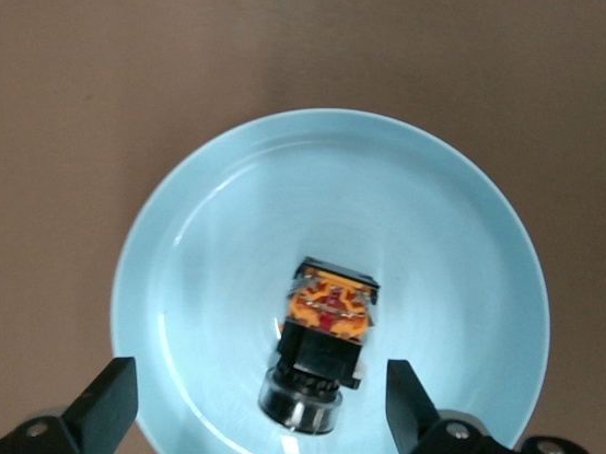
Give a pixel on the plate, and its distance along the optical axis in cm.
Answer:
252,219, 19.4 centimetres
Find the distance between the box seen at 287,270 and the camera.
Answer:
I can't find the box in this picture.
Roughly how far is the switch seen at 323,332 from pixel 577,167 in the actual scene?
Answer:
13.5 centimetres
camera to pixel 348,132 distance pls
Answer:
18.2 centimetres
